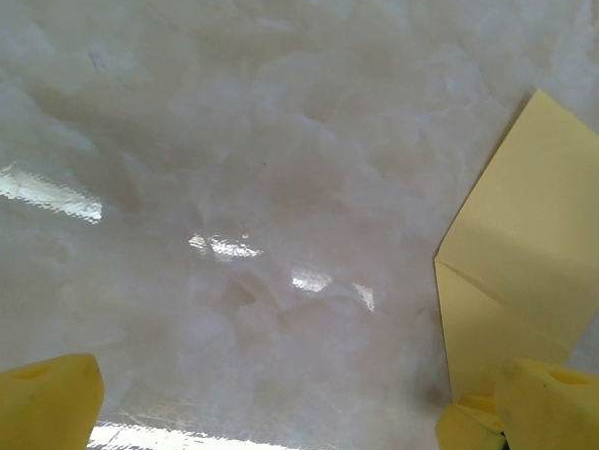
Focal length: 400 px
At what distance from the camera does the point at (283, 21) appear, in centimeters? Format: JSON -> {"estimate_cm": 15.9}
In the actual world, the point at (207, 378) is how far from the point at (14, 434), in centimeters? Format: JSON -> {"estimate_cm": 9.1}
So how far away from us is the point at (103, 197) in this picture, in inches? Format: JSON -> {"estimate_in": 5.5}
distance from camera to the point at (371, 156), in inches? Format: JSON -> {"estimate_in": 6.9}
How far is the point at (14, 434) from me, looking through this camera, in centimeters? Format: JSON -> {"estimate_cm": 6.6}
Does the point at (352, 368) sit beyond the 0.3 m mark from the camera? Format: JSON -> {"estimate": false}
